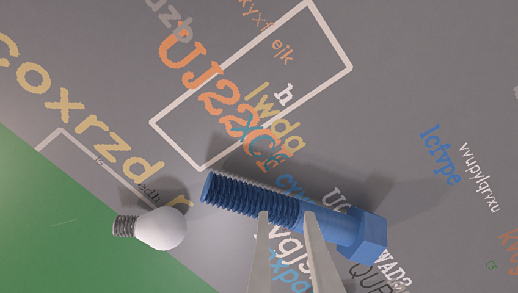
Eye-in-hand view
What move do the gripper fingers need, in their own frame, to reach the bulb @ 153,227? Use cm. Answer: Go 7.2 centimetres left, 6.3 centimetres down and 6.7 centimetres forward.
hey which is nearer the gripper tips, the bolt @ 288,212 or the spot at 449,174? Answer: It's the bolt @ 288,212.
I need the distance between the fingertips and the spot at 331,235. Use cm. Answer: Approximately 10.1 centimetres.
